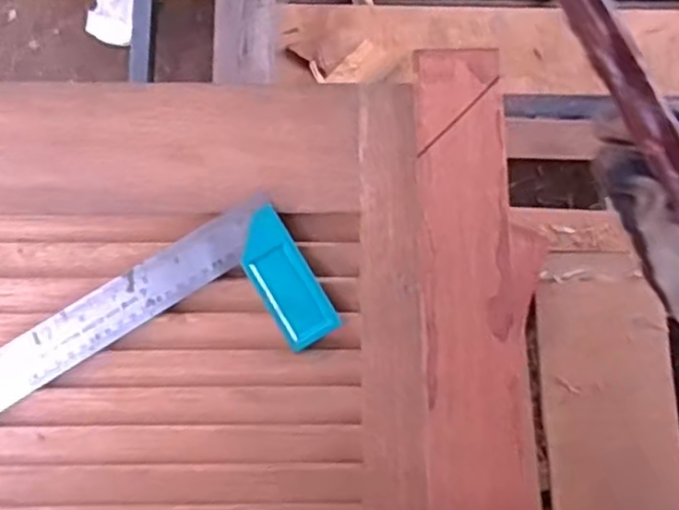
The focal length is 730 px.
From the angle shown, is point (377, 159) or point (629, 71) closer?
point (629, 71)

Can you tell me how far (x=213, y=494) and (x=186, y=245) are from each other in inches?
6.73

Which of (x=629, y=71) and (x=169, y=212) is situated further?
(x=169, y=212)

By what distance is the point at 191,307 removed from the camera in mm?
532

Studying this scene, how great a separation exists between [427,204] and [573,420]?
0.63 meters

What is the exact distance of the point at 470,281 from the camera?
0.52 meters

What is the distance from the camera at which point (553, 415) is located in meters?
1.05

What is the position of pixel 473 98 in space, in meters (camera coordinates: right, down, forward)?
(0.100, -0.118, 0.537)

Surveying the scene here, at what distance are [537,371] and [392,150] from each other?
612 millimetres

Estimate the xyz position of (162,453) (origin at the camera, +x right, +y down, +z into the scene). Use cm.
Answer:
(-12.3, 13.4, 52.1)

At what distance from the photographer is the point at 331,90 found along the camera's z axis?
0.54m

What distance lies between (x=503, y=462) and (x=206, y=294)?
0.23 metres

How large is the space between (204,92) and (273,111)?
2.17 inches

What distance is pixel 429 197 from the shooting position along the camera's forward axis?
53.1 centimetres

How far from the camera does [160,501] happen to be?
515mm

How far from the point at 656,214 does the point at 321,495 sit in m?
0.30

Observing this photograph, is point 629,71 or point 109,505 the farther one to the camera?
point 109,505

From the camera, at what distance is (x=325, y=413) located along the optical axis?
0.54 metres

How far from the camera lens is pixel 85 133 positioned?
52.6cm

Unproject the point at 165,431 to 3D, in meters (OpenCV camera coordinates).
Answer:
(-0.122, 0.120, 0.524)

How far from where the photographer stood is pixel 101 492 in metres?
0.51
